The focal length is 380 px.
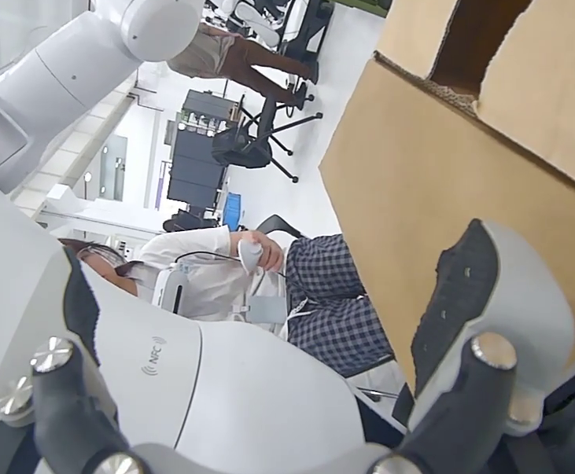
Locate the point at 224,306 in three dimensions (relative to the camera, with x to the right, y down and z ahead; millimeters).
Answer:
(-185, 195, 1053)

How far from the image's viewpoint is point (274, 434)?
1.057 feet

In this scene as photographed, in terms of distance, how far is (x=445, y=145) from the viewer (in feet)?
0.704

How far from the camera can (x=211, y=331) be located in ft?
1.253

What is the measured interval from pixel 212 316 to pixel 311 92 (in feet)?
8.455

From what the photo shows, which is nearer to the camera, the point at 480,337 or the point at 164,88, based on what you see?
the point at 480,337

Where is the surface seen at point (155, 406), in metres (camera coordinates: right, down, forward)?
(-0.106, 0.134, 0.293)

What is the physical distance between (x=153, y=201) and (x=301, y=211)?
11.134 ft

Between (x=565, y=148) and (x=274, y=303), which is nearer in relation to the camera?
(x=565, y=148)

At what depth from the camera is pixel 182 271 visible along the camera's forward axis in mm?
1029

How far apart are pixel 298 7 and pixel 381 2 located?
5.315ft

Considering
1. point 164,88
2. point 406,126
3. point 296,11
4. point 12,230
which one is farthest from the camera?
point 164,88

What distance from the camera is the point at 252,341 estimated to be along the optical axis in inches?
15.26

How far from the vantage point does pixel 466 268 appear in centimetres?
9.3

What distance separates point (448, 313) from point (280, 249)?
1.011 metres

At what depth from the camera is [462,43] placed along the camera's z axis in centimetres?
24.1

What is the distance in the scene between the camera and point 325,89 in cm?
279.7

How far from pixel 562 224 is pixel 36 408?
17.4cm

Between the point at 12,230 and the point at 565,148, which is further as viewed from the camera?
the point at 12,230

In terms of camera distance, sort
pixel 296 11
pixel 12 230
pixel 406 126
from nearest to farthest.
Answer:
pixel 406 126
pixel 12 230
pixel 296 11

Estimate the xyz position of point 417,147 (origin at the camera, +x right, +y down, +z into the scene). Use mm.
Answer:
(81, -57, 239)

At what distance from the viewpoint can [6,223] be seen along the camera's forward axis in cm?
31.1

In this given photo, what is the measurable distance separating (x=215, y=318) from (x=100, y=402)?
3.300 feet
